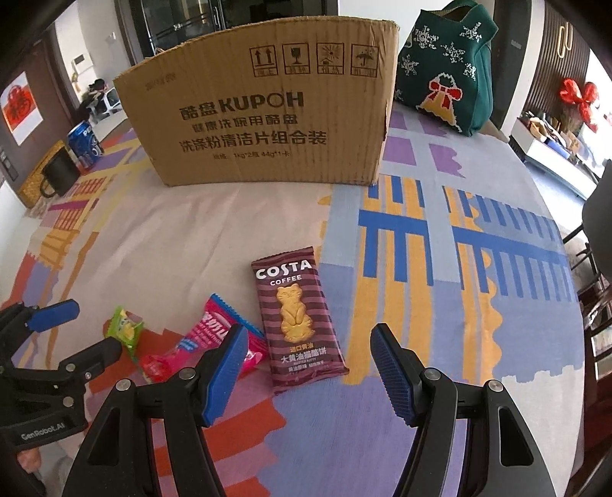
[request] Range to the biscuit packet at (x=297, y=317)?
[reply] Around 14 cm.
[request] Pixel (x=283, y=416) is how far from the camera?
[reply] Roughly 12 cm from the viewpoint.
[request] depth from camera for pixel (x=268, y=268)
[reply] About 16 cm.
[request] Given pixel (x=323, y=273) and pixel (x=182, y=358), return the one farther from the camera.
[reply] Pixel (x=323, y=273), it's more distant.
